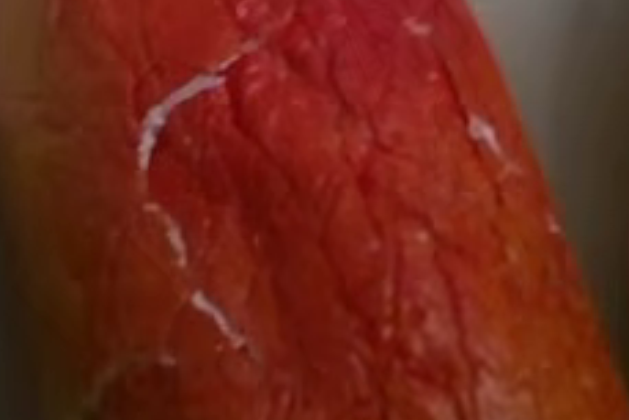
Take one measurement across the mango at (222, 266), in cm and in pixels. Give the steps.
True size ~ 4.0 cm
Opposite edges: (23, 308), (547, 198)
Size in pixels = sqrt((547 - 23)**2 + (308 - 198)**2) = 535 px
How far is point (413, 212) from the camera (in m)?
0.073
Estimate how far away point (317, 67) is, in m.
0.078
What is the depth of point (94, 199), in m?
0.076
